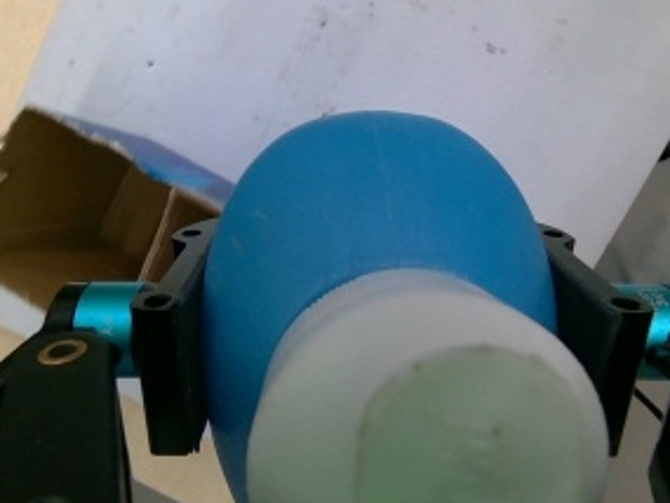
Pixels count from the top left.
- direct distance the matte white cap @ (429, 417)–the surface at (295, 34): 41.5cm.
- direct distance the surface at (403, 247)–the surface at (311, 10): 39.0cm.
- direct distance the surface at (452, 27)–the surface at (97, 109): 30.5cm.
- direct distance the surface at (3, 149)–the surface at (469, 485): 30.9cm.
